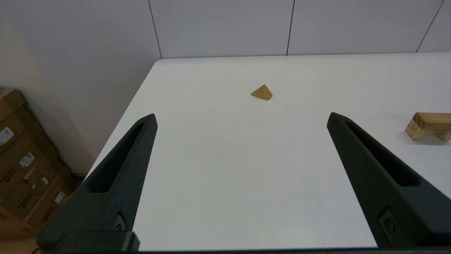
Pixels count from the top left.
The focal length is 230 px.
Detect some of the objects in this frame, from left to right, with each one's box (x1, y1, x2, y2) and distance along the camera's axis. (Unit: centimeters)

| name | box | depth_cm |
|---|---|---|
| brown cardboard box | [0, 89, 25, 122] | 85.6 |
| brown cardboard box | [0, 107, 36, 153] | 88.1 |
| brown cardboard box | [0, 133, 51, 196] | 95.7 |
| brown cardboard box | [25, 176, 73, 228] | 113.3 |
| wooden triangle block | [251, 85, 273, 101] | 55.0 |
| wooden bridge block | [405, 113, 451, 141] | 39.3 |

